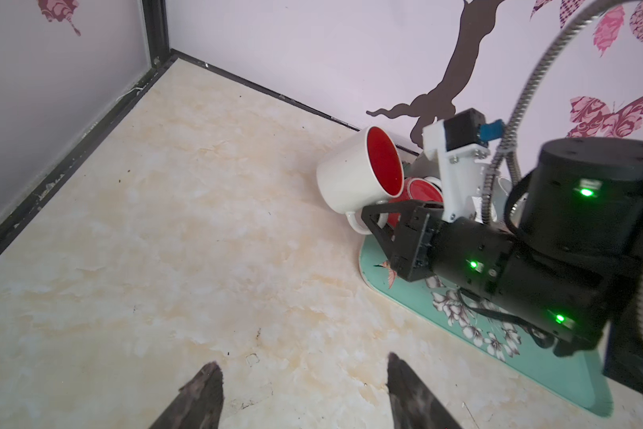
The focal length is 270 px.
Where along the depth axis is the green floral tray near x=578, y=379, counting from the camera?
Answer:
0.424 metres, roughly.
